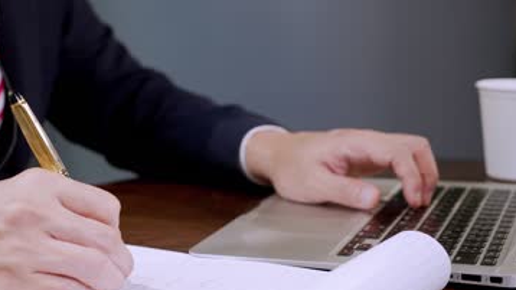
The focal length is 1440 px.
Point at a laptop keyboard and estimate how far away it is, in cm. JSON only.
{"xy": [448, 222], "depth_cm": 85.8}
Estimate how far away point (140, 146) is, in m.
1.129
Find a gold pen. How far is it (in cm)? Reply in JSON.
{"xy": [36, 134], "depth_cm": 79.9}
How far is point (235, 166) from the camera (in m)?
1.037
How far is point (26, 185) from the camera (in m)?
0.724
